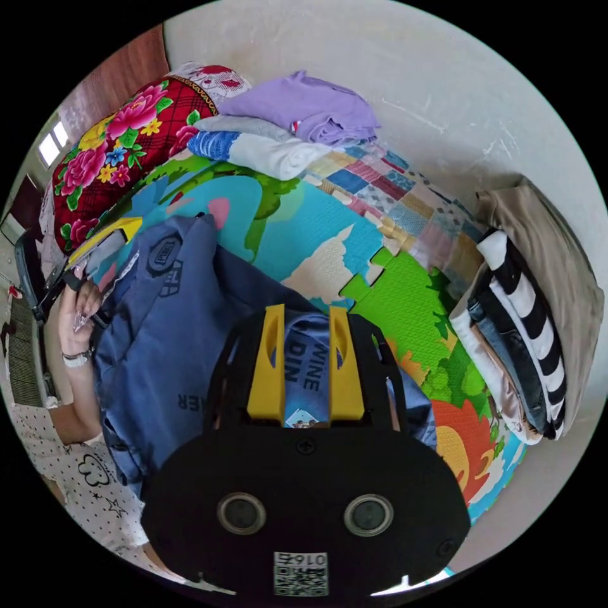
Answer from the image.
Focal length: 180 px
[request] Compute the norm of the vector from the spot at pixel (193, 415) to the spot at pixel (387, 268).
[1] 37 centimetres
[2] 15 centimetres
[3] 23 centimetres
[reply] [1] 37 centimetres
[request] i need the depth for the spot at pixel (193, 415)
[1] 46 centimetres
[2] 72 centimetres
[3] 19 centimetres
[4] 29 centimetres
[reply] [3] 19 centimetres
[request] From where this photo was taken, how far away is the spot at pixel (339, 396)?
[1] 6 centimetres
[2] 4 centimetres
[3] 10 centimetres
[reply] [1] 6 centimetres
[request] Relative to the camera, is the spot at pixel (266, 155) nearer than the spot at pixel (351, 174)?
[1] Yes
[2] No
[reply] [1] Yes
[request] The spot at pixel (266, 155) from the spot at pixel (425, 194), distance?
[1] 86 centimetres
[2] 124 centimetres
[3] 60 centimetres
[4] 42 centimetres
[reply] [4] 42 centimetres
[request] Please estimate how far the spot at pixel (339, 396) lies from the spot at pixel (351, 174).
[1] 48 centimetres
[2] 22 centimetres
[reply] [1] 48 centimetres
